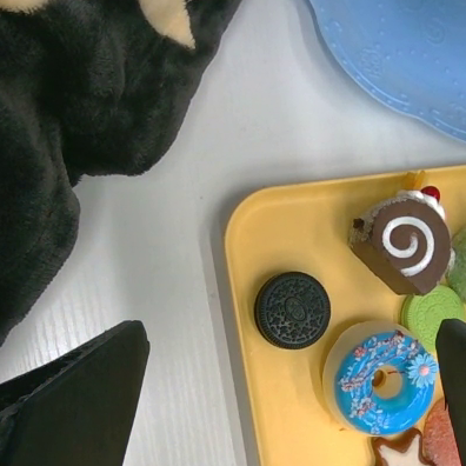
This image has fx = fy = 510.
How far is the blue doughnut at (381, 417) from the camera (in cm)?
30.6
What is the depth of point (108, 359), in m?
0.116
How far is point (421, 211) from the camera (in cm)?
30.5
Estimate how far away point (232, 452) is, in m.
0.299
